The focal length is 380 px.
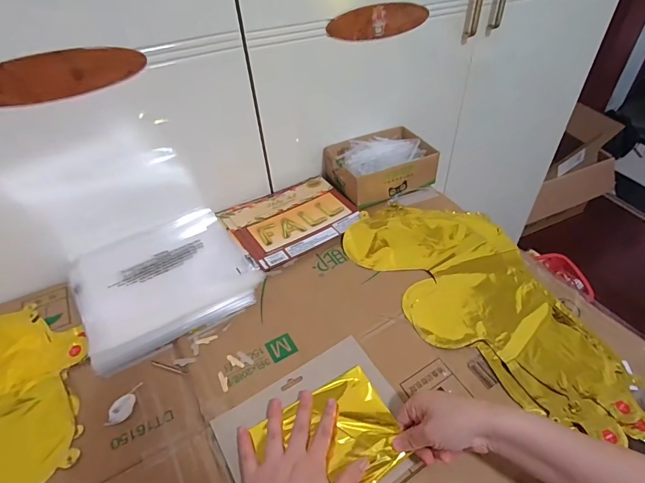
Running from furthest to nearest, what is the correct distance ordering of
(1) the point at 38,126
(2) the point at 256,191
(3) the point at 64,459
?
1. (2) the point at 256,191
2. (1) the point at 38,126
3. (3) the point at 64,459

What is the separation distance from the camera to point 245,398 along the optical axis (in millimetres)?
466

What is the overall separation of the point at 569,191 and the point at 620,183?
52.6 cm

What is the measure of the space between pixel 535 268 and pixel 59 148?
0.708 m

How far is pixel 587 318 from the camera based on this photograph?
0.513 m

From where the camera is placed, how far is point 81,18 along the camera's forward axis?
0.639 m

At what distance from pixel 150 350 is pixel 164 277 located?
0.109 m

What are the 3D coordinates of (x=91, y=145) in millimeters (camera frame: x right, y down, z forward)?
(-320, -135, 576)

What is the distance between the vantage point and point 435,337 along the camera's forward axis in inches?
19.66

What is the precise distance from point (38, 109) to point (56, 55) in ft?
0.267

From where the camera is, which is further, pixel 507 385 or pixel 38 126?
pixel 38 126

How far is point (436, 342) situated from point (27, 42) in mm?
720

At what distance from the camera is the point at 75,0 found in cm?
62.6

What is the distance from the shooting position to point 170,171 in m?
0.654

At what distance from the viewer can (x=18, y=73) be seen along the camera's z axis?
467mm

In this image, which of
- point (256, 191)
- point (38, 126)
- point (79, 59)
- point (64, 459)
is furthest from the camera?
point (256, 191)

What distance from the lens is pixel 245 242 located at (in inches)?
25.23

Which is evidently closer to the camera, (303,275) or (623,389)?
(623,389)

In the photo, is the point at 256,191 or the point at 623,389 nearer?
the point at 623,389

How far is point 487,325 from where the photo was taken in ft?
1.647

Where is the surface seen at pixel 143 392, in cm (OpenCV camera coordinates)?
(-20.9, 17.9, 48.0)

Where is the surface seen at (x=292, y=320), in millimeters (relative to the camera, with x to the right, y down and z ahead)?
(-39, 110, 541)

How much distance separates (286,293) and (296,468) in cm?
24.1
